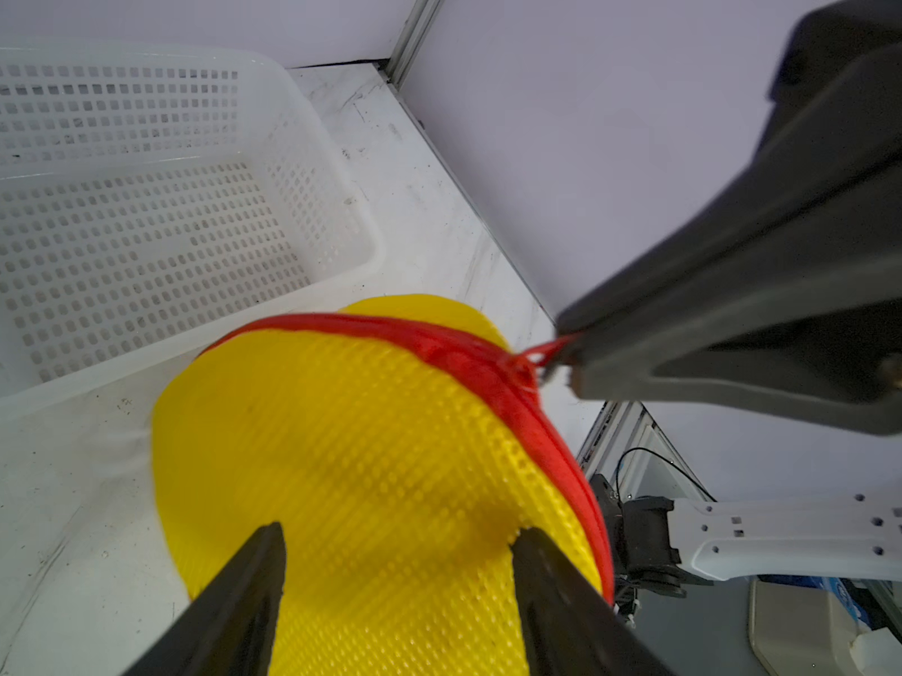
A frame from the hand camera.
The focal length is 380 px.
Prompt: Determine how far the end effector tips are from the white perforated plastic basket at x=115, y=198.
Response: 45.0 centimeters

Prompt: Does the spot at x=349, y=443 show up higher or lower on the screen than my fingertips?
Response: higher

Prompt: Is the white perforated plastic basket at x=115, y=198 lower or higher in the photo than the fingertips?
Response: higher

